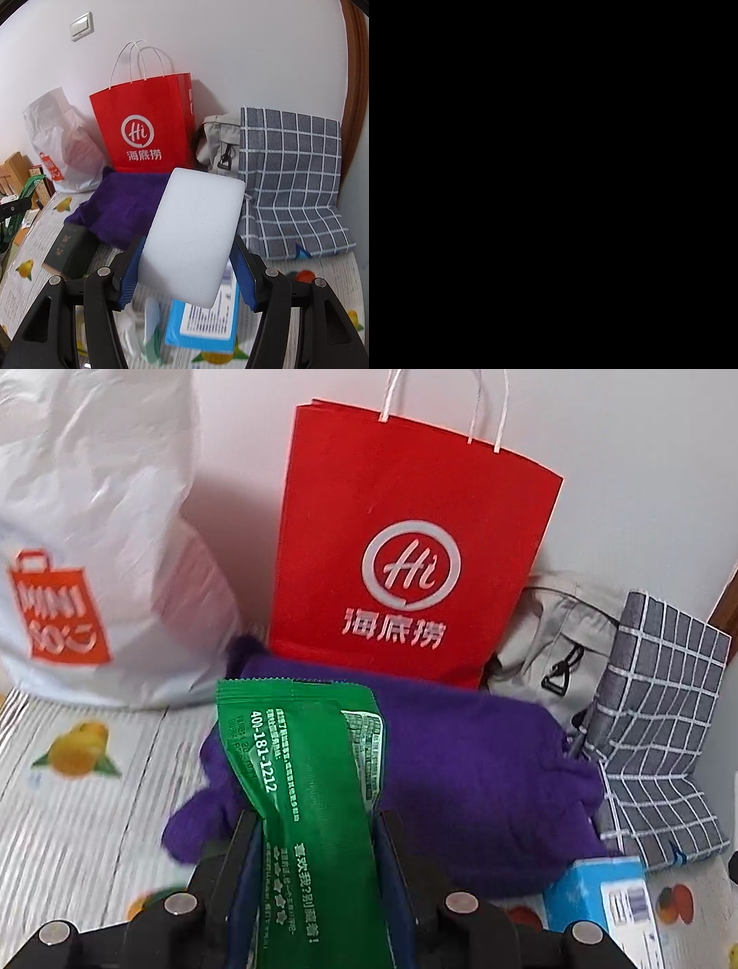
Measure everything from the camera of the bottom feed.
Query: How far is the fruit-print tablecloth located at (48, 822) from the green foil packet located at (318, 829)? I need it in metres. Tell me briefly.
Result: They're about 0.281 m apart.
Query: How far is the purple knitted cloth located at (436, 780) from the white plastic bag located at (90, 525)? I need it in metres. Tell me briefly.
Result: They're about 0.346 m apart.
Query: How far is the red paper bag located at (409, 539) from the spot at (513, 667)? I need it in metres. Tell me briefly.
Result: They're about 0.205 m apart.
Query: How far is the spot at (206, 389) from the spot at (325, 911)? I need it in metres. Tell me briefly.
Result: They're about 0.438 m apart.
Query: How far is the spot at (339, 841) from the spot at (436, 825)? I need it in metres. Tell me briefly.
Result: They're about 0.255 m apart.
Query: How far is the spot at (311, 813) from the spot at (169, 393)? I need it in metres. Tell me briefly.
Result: They're about 0.244 m apart.
